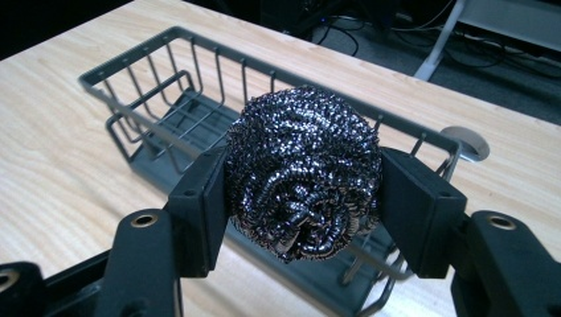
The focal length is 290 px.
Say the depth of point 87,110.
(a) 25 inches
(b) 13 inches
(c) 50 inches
b
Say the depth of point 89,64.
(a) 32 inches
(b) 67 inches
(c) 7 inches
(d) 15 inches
d
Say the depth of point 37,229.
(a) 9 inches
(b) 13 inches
a
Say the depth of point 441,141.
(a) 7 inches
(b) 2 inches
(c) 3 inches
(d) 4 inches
a
